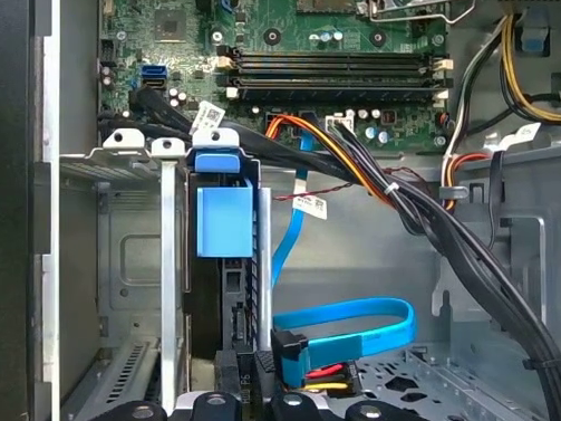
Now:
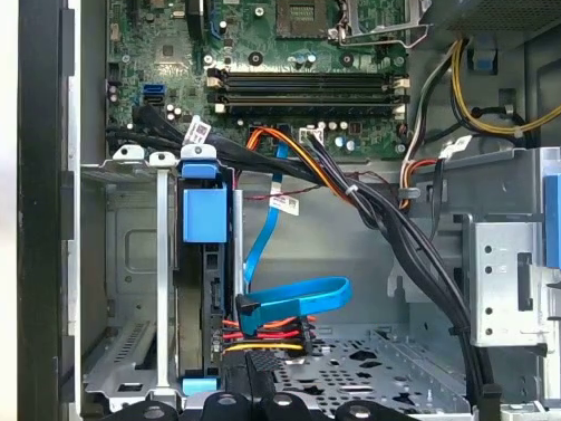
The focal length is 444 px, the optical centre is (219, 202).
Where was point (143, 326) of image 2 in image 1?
[142, 349]
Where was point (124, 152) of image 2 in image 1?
[118, 138]
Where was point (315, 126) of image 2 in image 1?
[343, 114]
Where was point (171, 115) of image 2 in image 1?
[174, 101]
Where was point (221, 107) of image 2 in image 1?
[233, 91]
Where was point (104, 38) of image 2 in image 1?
[95, 11]
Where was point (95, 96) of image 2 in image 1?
[83, 77]
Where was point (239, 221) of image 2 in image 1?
[267, 229]
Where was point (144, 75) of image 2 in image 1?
[142, 55]
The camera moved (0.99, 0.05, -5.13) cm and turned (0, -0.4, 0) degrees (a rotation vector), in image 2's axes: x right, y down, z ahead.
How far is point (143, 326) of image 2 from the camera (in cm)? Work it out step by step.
Same point in image 1: (142, 349)
Lens distortion: small
Corrected for the turn = (142, 349) rotated by (0, 0.4, 0) degrees = (145, 349)
Shift in y = 349 − 326 = 23 px
Pixels from centre = 349 − 202 = 147 px
Depth = (focal length × move down − pixels from centre × move ahead) ÷ shift = (444 × 0.05 − 147 × (-5.13)) ÷ 23 = (22.2 − (-754.11)) ÷ 23 = 776.31 ÷ 23 = 33.8 cm
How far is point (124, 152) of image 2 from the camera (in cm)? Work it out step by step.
Same point in image 1: (118, 138)
Lens distortion: small
Corrected for the turn = (118, 138) rotated by (0, 0.4, 0) degrees = (121, 138)
Shift in y = 138 − 152 = -14 px
Pixels from centre = 138 − 202 = -64 px
Depth = (focal length × move down − pixels from centre × move ahead) ÷ shift = (444 × 0.05 − (-64) × (-5.13)) ÷ (-14) = (22.2 − 328.32) ÷ (-14) = -306.12 ÷ (-14) = 21.9 cm
